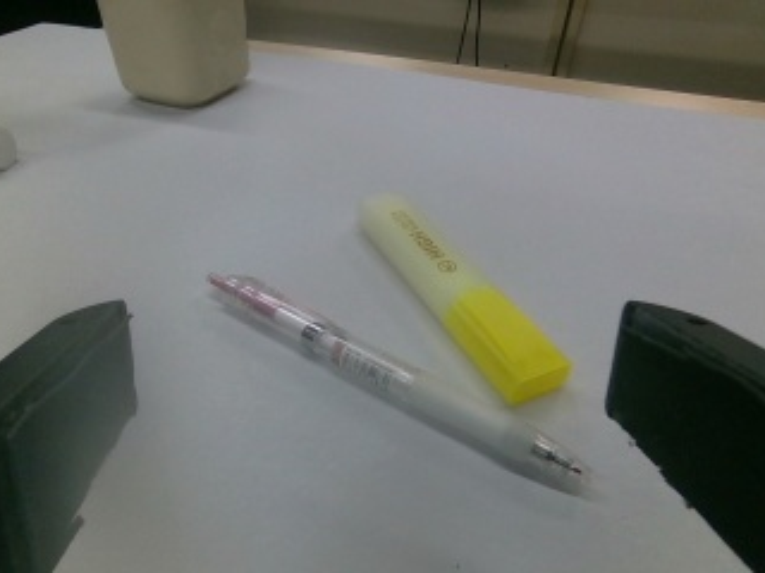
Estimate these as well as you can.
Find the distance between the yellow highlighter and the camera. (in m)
0.163 m.
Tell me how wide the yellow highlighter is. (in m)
0.022 m.
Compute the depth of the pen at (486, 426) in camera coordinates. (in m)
0.153 m.
